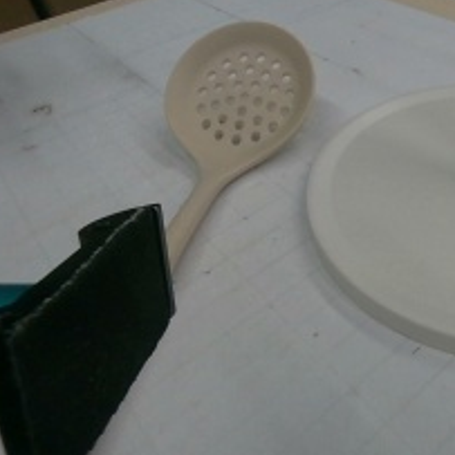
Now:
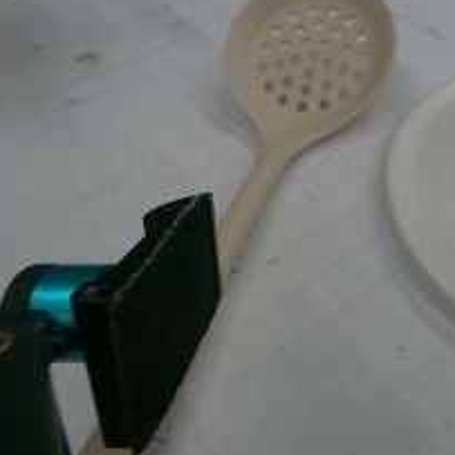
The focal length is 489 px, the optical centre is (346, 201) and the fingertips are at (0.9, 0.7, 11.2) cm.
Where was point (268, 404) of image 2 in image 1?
[199, 389]
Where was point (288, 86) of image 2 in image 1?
[223, 123]
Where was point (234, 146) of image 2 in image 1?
[176, 178]
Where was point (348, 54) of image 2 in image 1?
[275, 93]
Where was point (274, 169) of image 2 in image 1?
[210, 194]
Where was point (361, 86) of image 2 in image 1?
[287, 119]
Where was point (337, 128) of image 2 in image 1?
[266, 156]
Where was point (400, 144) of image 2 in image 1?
[319, 166]
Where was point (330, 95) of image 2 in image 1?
[261, 128]
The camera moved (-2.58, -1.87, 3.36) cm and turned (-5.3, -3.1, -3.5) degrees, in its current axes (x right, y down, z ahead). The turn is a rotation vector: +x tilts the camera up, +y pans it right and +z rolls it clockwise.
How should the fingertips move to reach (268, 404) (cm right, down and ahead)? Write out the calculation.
Match in image 1: (199, 389)
Lens distortion: small
Without the rotation = (199, 389) rotated by (5.3, 3.1, 3.5) degrees = (222, 328)
Shift in y = 328 − 404 = -76 px
Pixels from centre = 328 − 201 = 127 px
Depth = (focal length × move down − pixels from centre × move ahead) ÷ shift = (489 × (-1.87) − 127 × 3.36) ÷ (-76) = (-914.43 − 426.72) ÷ (-76) = -1341.15 ÷ (-76) = 17.6 cm
Right of the camera = (x − centre x) × depth ÷ focal length = (268 − 346) × 17.6 ÷ 489 = -2.8 cm
Down from the camera = (y − centre y) × depth ÷ focal length = (404 − 201) × 17.6 ÷ 489 = 7.3 cm
From the fingertips = (right, down, depth) − fingertips = (-2.8, 7.3, 17.6) − (0.9, 0.7, 11.2) = (-3.7, 6.6, 6.4) cm
Would closing now pinch that exact spot? no
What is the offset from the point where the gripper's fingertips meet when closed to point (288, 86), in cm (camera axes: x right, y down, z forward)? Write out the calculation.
Match in image 1: (223, 123)
Lens distortion: small
Without the rotation = (223, 123) rotated by (5.3, 3.1, 3.5) degrees = (255, 70)
Shift in x = 255 − 288 = -33 px
Pixels from centre = 255 − 346 = -91 px
Depth = (focal length × move right − pixels from centre × move ahead) ÷ shift = (489 × (-2.58) − (-91) × 3.36) ÷ (-33) = (-1261.62 − (-305.76)) ÷ (-33) = -955.86 ÷ (-33) = 29.0 cm
Right of the camera = (x − centre x) × depth ÷ focal length = (288 − 346) × 29.0 ÷ 489 = -3.4 cm
Down from the camera = (y − centre y) × depth ÷ focal length = (86 − 201) × 29.0 ÷ 489 = -6.8 cm
From the fingertips = (right, down, depth) − fingertips = (-3.4, -6.8, 29.0) − (0.9, 0.7, 11.2) = (-4.3, -7.5, 17.8) cm
Would closing now pinch that exact spot? no
